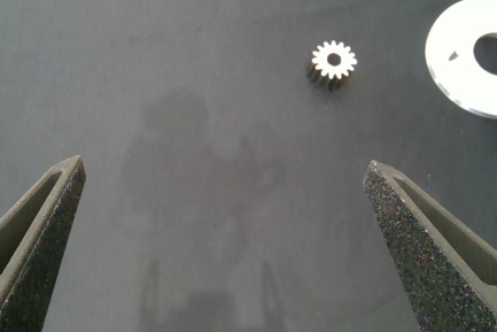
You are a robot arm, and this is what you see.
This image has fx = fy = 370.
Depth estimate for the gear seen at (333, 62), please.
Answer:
0.375 metres
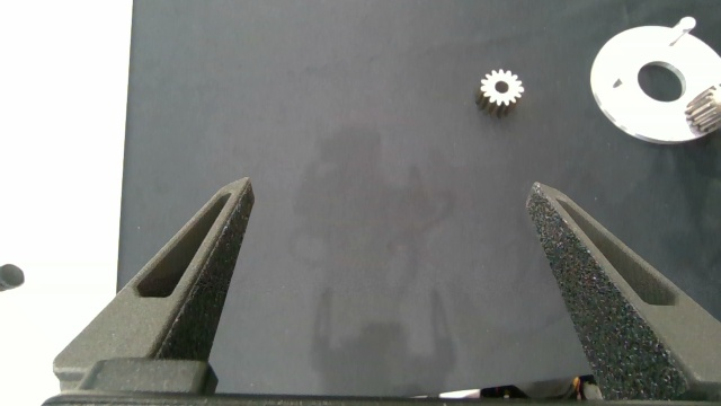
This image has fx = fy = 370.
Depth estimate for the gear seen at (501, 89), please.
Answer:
0.383 metres
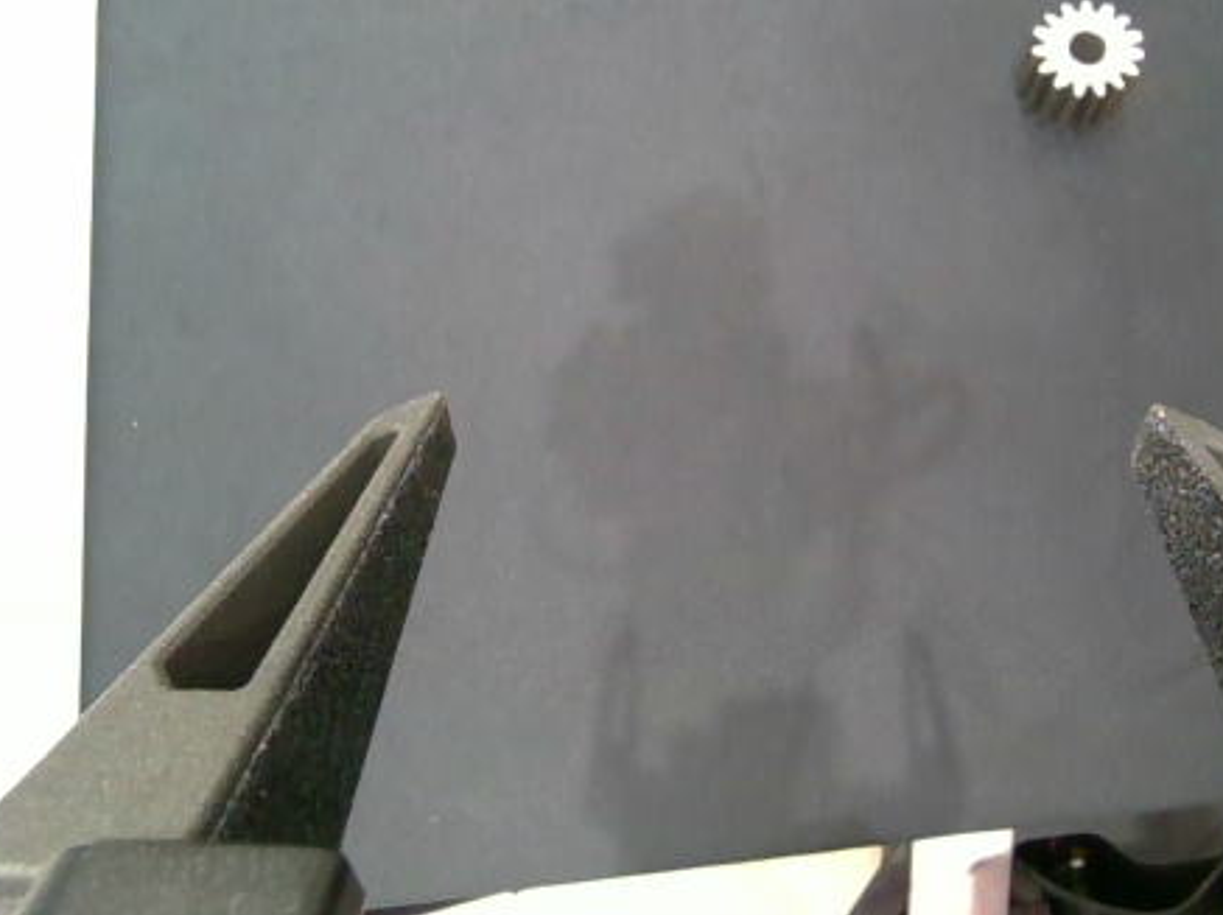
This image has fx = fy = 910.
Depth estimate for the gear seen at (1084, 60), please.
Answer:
0.360 metres
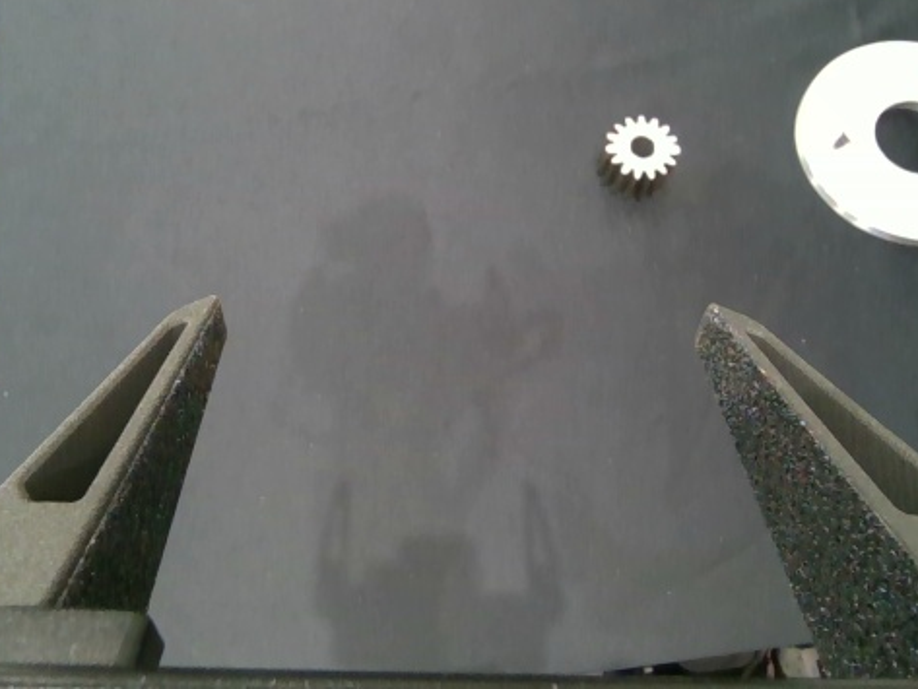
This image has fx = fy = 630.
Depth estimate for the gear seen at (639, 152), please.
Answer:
0.379 metres
